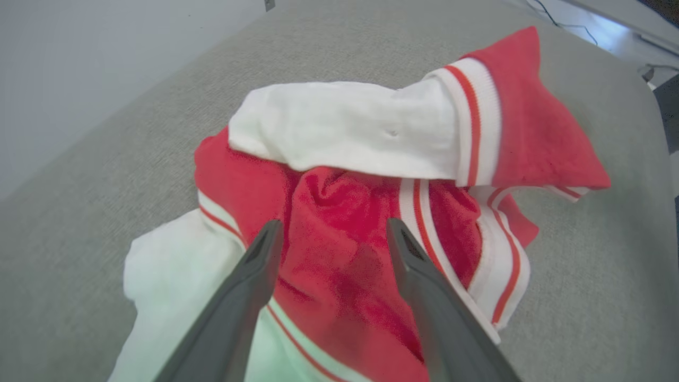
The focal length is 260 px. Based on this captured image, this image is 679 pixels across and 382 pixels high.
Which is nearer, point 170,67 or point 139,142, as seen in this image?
point 139,142

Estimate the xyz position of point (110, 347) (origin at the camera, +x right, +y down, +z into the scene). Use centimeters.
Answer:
(-12.1, 8.7, 13.2)

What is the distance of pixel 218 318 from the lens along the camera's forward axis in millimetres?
63

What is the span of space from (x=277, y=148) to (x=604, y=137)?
0.314m

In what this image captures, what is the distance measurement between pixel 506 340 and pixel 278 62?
300 mm

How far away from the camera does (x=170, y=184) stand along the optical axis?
18.9cm

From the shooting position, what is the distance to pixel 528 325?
15.3cm

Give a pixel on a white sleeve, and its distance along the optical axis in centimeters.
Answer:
(345, 132), 13.5 centimeters

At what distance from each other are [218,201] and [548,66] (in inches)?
14.65

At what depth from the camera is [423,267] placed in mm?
76

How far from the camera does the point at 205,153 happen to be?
0.532ft

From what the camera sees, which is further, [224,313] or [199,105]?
[199,105]

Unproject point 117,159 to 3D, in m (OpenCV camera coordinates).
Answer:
(-0.177, -0.020, 0.204)

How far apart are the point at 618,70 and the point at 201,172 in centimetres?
47.9

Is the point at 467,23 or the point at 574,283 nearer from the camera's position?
the point at 574,283

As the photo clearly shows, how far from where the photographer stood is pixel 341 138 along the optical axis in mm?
136

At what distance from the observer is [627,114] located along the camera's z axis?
0.872ft

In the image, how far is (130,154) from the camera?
207 millimetres
